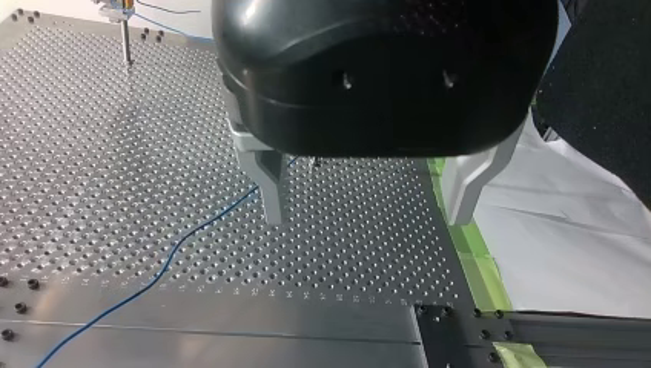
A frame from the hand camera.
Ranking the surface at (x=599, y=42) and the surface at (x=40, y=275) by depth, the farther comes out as the surface at (x=599, y=42).
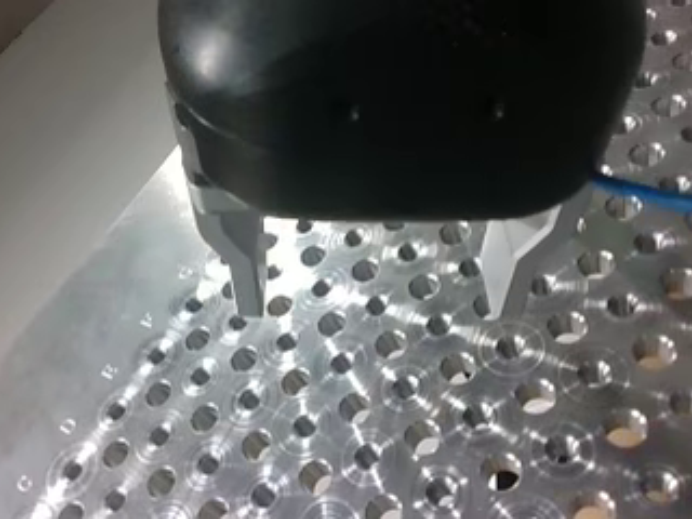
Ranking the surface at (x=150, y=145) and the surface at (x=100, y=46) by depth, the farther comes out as the surface at (x=100, y=46).
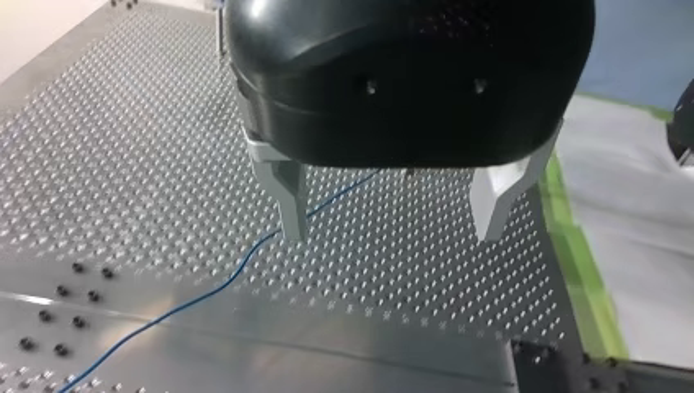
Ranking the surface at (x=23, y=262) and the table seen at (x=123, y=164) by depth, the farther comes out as the table seen at (x=123, y=164).
